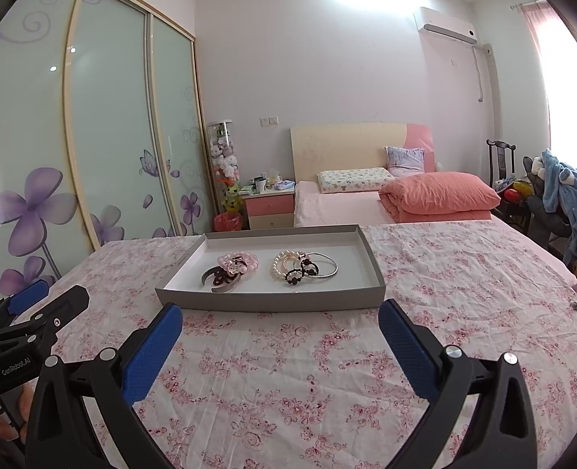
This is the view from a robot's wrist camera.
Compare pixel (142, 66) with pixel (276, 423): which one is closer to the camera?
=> pixel (276, 423)
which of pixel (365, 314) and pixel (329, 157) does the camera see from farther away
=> pixel (329, 157)
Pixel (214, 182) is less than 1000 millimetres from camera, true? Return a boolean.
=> false
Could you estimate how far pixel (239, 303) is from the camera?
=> 299 millimetres
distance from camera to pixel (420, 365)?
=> 65 millimetres
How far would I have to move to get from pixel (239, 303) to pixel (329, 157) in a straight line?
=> 2127 millimetres
